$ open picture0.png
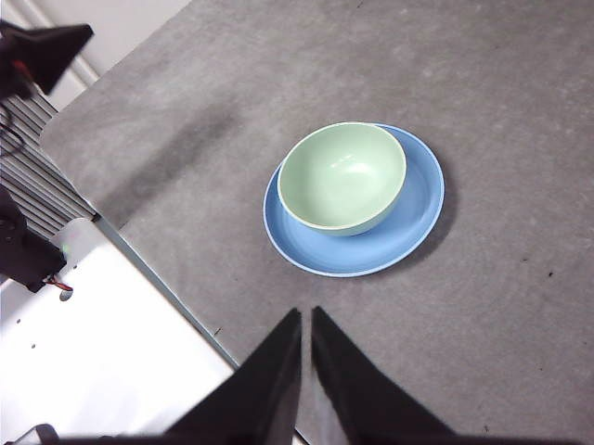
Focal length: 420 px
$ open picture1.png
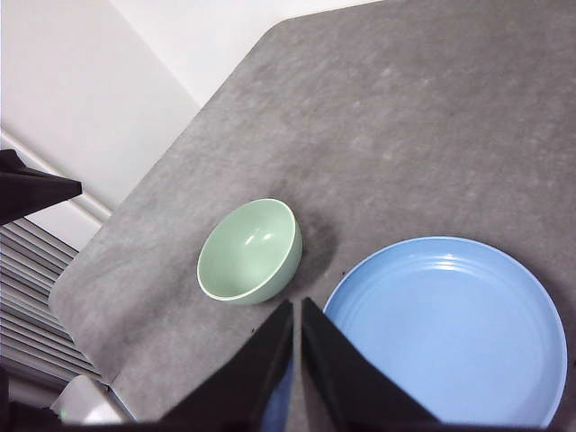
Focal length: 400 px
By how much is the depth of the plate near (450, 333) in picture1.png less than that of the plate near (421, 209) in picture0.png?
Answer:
0.096 m
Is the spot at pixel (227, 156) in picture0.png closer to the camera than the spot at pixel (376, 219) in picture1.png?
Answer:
no
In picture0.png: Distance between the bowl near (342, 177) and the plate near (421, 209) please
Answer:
around 0.098 m
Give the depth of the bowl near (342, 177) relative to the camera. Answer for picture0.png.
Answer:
around 0.485 m
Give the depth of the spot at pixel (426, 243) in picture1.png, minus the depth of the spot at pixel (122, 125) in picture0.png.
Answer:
-0.293 m
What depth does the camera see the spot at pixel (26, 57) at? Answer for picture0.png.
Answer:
around 0.399 m
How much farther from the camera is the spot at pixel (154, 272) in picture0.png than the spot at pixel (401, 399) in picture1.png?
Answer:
0.438 m
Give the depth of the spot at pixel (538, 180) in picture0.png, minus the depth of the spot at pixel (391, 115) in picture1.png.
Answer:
-0.126 m
